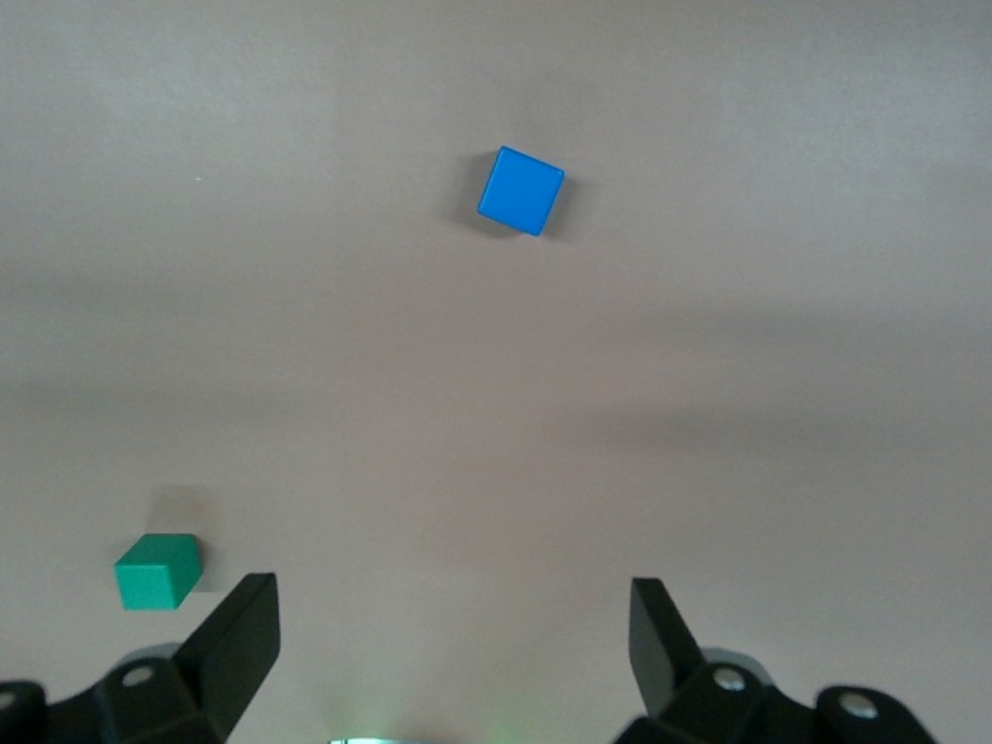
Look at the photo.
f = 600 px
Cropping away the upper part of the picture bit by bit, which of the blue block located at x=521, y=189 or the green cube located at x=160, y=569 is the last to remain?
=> the green cube
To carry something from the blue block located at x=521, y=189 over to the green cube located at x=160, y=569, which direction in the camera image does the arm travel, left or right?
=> left
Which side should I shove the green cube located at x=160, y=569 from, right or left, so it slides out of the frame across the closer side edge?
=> right
